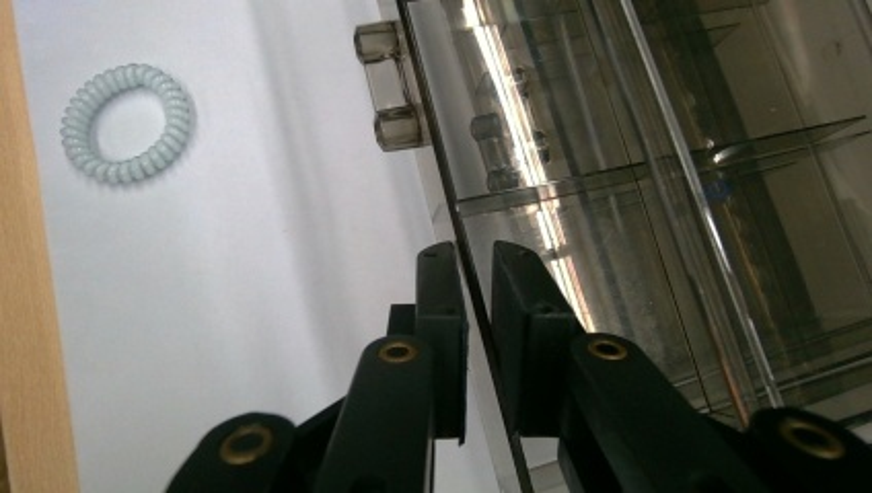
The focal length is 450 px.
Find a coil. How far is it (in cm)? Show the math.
Location: (128, 77)
Opposite edges: (66, 154), (185, 94)
Size in pixels = √((185 − 66)² + (154 − 94)²) = 133 px
Physical size ≈ 5.5 cm
Depth = focal length × physical size / size in pixels = 450 × 5.5 / 133 = 18.6 cm
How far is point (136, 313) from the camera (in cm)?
18.4
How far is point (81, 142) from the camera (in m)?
0.19
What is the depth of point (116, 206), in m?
0.19
